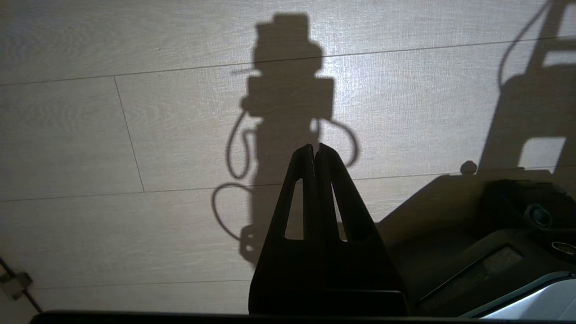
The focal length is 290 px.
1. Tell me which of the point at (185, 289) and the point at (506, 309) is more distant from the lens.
the point at (185, 289)
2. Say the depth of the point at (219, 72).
44.5 cm
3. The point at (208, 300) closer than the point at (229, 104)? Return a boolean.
false
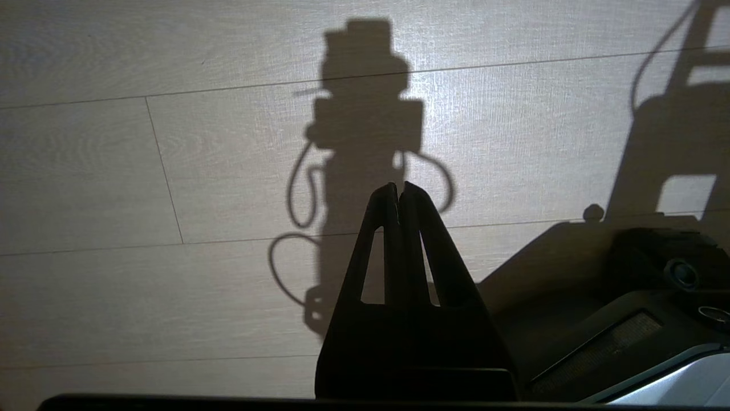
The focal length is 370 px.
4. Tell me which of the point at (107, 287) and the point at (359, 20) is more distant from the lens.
the point at (107, 287)
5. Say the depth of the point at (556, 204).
47.8 cm
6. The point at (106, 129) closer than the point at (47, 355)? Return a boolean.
true
